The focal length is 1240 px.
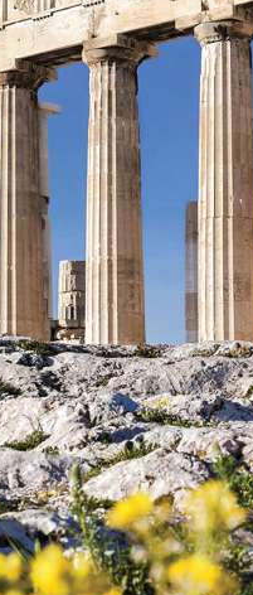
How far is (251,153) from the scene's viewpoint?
3067 cm

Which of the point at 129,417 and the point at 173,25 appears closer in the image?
the point at 129,417

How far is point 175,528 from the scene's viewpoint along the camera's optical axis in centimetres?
622

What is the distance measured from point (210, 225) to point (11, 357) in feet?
54.2

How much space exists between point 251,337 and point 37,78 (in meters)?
10.6

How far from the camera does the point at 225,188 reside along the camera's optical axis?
30149mm

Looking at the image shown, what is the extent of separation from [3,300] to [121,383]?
72.6 feet

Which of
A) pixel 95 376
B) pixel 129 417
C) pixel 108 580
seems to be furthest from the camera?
pixel 95 376

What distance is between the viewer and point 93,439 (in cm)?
957

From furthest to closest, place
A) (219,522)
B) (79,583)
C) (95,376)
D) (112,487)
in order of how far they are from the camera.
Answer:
(95,376) > (112,487) > (219,522) > (79,583)

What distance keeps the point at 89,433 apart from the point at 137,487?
2178mm

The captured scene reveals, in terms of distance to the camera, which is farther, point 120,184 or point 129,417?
point 120,184

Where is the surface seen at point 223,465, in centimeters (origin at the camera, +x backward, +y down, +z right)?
(-666, 91, 52)

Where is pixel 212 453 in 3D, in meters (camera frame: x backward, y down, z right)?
(-8.47, 1.07, 0.59)

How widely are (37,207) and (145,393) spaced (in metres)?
23.5

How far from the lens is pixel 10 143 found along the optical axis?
3505 cm

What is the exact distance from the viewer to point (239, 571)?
598 cm

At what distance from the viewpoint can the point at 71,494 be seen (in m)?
7.83

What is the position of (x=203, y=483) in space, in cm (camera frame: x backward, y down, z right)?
(-740, 111, 46)

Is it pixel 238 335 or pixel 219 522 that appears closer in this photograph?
pixel 219 522

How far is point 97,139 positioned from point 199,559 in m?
30.1

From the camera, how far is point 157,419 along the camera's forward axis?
34.9 ft
